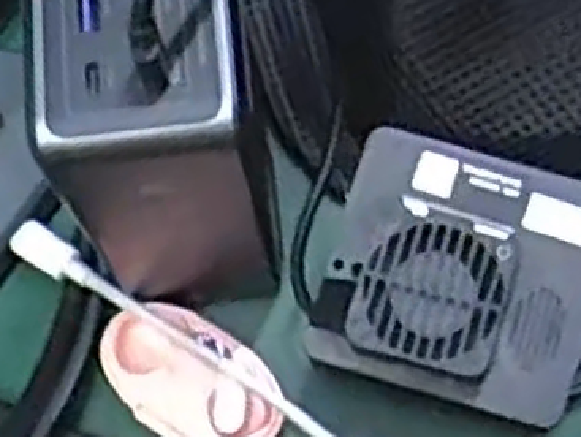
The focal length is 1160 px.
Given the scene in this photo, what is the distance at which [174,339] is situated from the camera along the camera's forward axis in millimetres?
359

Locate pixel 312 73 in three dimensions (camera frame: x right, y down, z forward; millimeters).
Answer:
(8, -49, 394)

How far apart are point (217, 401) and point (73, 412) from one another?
4.7 cm

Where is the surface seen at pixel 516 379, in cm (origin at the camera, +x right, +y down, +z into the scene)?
(6.3, 4.5, 32.3)

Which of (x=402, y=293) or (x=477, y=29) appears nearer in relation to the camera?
(x=402, y=293)

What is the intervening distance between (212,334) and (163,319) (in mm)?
16

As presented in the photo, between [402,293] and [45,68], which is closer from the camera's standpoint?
[45,68]

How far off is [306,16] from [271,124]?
0.126ft

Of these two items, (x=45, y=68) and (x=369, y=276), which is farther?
(x=369, y=276)

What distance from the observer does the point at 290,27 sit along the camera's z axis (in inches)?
15.55

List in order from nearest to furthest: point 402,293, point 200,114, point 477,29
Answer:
1. point 200,114
2. point 402,293
3. point 477,29

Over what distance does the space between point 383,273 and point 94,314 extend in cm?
10.2

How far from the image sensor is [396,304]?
12.59 inches

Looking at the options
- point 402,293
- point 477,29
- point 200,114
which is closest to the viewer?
point 200,114

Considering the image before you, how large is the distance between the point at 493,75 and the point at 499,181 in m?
0.042

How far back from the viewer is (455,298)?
317 mm

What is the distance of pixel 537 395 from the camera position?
0.322m

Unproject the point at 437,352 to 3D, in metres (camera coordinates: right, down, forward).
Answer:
(0.040, 0.036, 0.316)

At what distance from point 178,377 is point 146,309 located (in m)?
0.023

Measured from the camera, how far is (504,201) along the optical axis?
33.3cm

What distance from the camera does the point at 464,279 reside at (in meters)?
0.319

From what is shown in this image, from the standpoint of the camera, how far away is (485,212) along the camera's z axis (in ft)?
1.095

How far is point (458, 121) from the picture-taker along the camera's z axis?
0.363m
